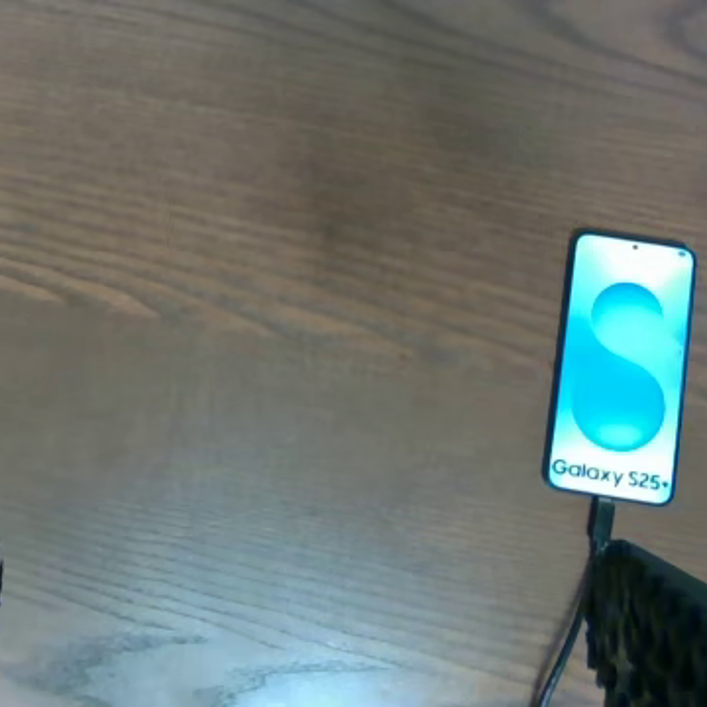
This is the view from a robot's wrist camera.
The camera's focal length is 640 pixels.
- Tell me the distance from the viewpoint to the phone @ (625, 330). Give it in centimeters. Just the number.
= 38.0
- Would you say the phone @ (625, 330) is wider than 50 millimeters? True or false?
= true
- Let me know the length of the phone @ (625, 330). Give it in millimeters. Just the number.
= 157
